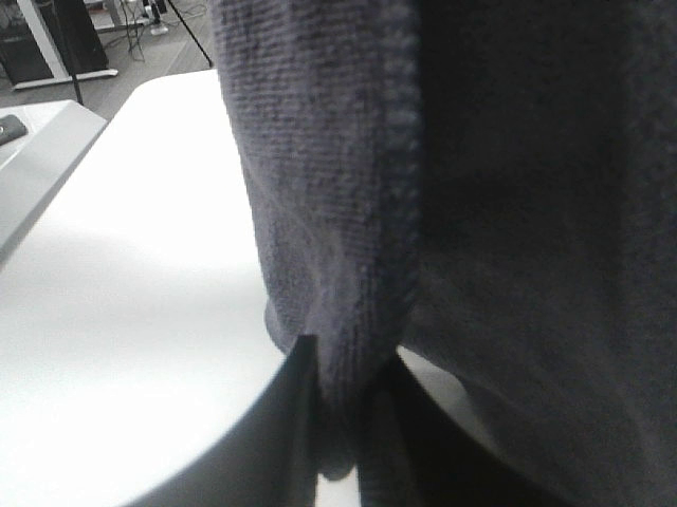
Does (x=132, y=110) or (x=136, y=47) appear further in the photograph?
(x=136, y=47)

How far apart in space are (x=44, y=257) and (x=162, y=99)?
168 mm

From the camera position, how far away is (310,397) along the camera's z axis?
0.294 ft

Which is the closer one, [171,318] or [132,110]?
[171,318]

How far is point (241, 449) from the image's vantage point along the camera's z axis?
73mm

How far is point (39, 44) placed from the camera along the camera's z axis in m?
2.680

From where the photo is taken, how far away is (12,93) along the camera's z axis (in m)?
2.768

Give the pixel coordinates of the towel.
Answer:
[476,211]

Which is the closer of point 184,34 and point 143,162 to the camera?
point 143,162

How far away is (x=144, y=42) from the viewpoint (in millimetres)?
3197

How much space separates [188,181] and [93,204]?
0.059 m

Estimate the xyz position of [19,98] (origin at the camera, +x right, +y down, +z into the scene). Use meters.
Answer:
(-1.617, -0.693, 2.707)

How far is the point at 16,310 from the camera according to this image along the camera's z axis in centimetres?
26.4

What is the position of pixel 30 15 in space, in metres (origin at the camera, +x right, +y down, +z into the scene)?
(-1.496, -1.069, 2.588)

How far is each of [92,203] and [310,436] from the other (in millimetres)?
293

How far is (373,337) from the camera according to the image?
0.091m

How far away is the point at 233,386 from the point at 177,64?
2911mm

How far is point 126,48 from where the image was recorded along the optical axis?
10.449ft
